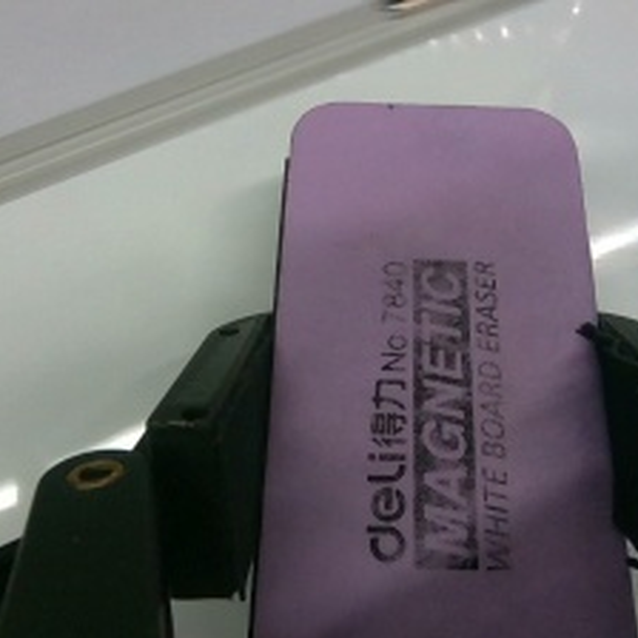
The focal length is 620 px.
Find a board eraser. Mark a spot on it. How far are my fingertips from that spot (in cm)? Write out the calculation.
Where the fingertips would meet: pixel (429, 377), depth ≈ 11.2 cm
Board eraser: pixel (442, 576), depth ≈ 7.3 cm
Ahead = object depth − fingertip depth = 7.3 − 11.2 = -3.9 cm
Right of the fingertips ≈ -0.2 cm
Down from the fingertips ≈ 2.2 cm
Distance = √(ahead² + right² + down²) = √((-3.9)² + (-0.2)² + 2.2²) = 4.5 cm
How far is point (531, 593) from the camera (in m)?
0.073
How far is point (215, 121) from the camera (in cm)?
14.6
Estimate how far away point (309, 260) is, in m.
0.089
